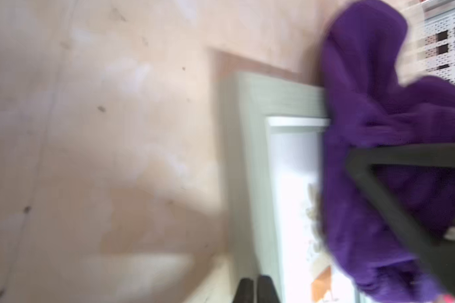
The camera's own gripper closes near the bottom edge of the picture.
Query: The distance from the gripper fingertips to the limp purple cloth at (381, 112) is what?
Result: 11.2 centimetres.
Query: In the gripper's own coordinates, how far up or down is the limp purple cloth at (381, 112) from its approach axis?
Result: Up: 5.4 centimetres.
